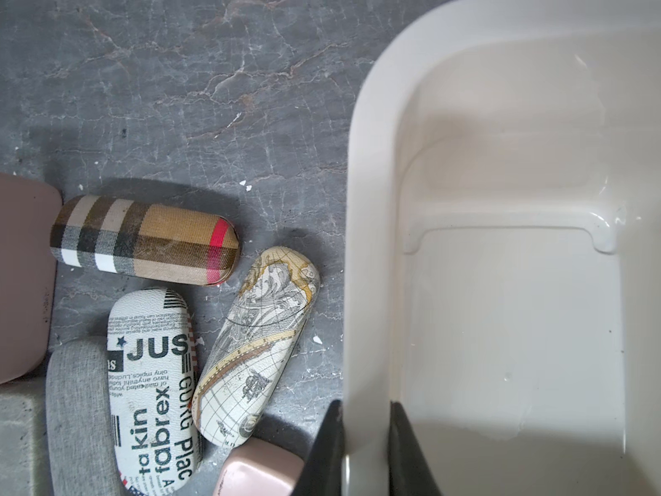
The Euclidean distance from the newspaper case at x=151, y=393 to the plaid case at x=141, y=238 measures 115 mm.
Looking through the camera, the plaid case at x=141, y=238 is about 226 mm away.
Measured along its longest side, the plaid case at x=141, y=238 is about 157 mm.
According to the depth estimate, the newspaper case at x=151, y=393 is 226 mm from the camera.
